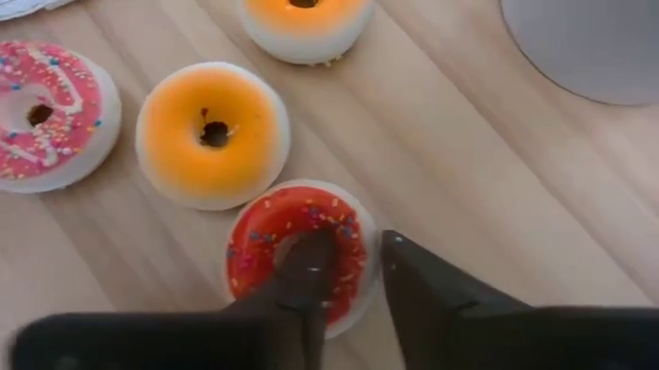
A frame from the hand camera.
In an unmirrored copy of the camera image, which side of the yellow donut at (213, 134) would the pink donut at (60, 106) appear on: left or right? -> left
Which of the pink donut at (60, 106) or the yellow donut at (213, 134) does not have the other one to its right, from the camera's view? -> the yellow donut
